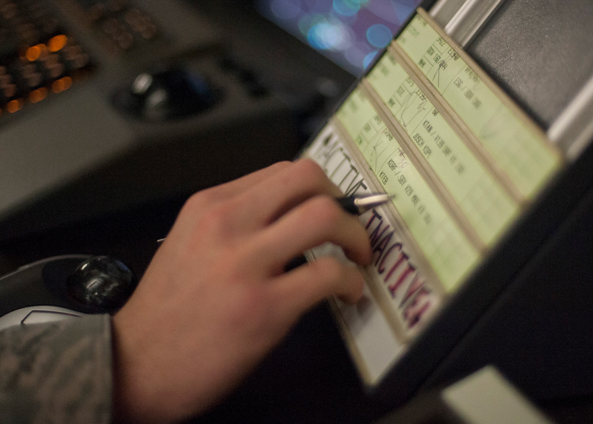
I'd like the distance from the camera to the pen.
12.2 in
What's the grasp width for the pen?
0.4 in
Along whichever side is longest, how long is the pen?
5.1 in
